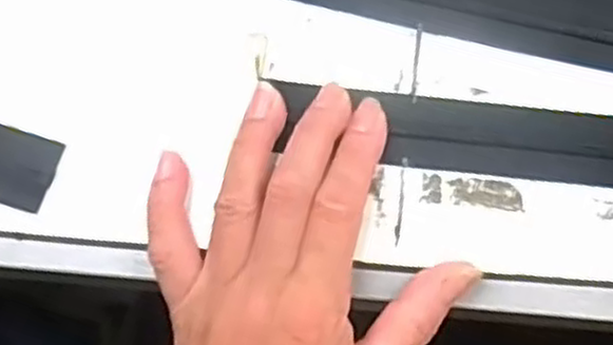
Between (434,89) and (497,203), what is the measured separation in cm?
5.5

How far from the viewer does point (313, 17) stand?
1.123ft

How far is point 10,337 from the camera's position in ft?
2.520

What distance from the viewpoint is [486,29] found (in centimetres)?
33.8

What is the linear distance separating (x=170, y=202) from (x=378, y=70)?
0.102 meters

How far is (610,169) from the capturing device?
0.320 m

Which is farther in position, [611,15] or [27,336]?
[27,336]

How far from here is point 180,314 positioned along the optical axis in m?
0.317

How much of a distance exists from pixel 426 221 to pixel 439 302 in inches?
1.32

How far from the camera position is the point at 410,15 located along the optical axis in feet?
1.116

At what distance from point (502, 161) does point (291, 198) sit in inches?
3.56

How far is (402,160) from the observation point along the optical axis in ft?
1.075

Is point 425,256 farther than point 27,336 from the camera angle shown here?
No

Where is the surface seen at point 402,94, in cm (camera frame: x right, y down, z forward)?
(4.1, -3.3, 33.3)

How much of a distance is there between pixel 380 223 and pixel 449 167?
37 millimetres

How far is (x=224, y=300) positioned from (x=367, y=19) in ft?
0.436

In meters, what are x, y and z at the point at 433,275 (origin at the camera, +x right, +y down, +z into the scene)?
(0.050, 0.040, 0.310)

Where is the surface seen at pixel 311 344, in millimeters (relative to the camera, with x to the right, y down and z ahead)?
(2, 62, 291)

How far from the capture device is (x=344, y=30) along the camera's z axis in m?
0.340

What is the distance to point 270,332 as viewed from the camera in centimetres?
29.2

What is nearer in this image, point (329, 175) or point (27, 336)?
point (329, 175)
